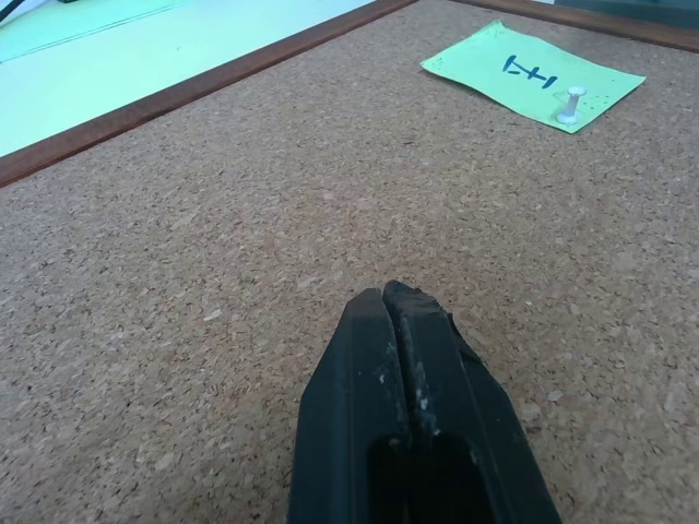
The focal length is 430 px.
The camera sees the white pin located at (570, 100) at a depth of one hundred fifty-seven millimetres.
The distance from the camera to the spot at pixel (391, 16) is two hundred thirty-two millimetres.
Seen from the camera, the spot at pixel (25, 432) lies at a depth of ninety-two millimetres.
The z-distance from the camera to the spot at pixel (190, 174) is one hundred forty-nine millimetres.
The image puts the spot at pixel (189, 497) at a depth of eighty-one millimetres.
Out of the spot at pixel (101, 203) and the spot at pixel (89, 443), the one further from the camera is the spot at pixel (101, 203).
